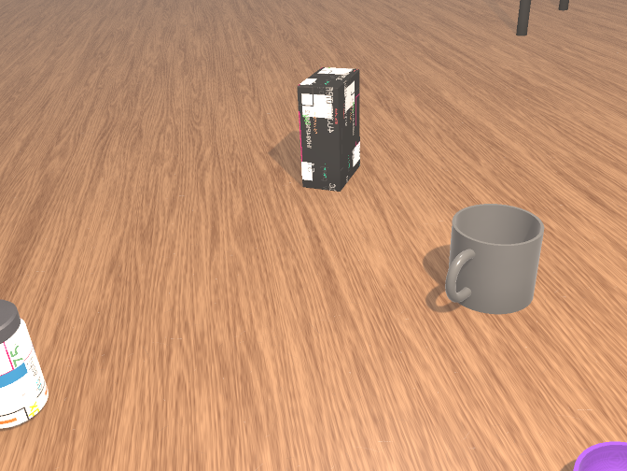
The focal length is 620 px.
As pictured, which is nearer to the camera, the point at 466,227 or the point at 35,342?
the point at 35,342

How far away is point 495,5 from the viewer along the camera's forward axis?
2.111m

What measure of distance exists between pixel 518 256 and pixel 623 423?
17.3 centimetres

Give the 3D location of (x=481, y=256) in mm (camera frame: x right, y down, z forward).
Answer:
(166, 21, 619)

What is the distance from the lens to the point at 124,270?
749 mm

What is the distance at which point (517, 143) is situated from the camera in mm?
1043

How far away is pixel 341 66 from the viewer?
1.526 meters

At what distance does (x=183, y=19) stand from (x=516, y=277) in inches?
75.24

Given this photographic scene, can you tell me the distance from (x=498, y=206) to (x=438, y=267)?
0.100 m

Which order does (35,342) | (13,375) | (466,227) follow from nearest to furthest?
(13,375) < (35,342) < (466,227)

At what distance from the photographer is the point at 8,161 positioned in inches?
42.72

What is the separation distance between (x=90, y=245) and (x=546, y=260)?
572mm

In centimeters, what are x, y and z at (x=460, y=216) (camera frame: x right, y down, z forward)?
(15.8, -2.1, 67.1)

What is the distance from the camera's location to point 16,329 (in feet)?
1.658

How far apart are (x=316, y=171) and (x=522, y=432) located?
0.502 metres

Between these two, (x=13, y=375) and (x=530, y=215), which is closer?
(x=13, y=375)

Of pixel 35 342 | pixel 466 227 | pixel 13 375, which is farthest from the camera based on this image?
pixel 466 227

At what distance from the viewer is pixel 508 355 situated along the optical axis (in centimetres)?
59.1

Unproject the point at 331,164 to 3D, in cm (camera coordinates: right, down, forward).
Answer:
(2.6, -10.3, 89.6)

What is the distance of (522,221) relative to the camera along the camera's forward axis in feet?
2.201

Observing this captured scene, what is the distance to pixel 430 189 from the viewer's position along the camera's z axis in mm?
908

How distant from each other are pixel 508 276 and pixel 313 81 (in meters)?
0.404
